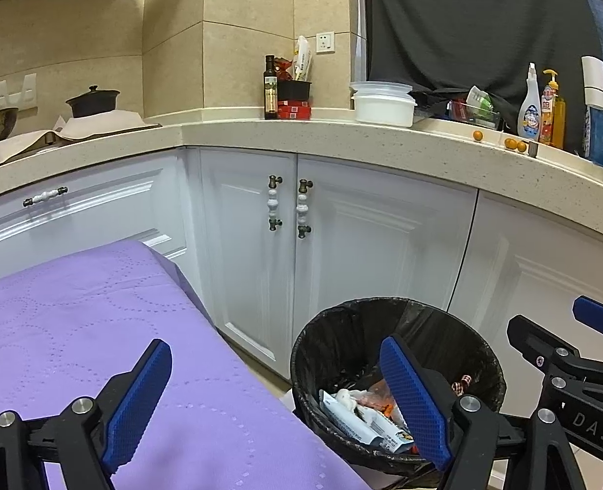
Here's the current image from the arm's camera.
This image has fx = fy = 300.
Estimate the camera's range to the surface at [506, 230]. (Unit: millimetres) 370 millimetres
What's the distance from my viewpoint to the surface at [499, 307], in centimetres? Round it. 40 centimetres
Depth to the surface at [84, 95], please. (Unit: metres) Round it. 0.69 metres
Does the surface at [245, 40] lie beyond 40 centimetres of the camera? yes
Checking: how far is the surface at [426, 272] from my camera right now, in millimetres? 477 millimetres
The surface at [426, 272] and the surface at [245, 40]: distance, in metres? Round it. 0.96 metres
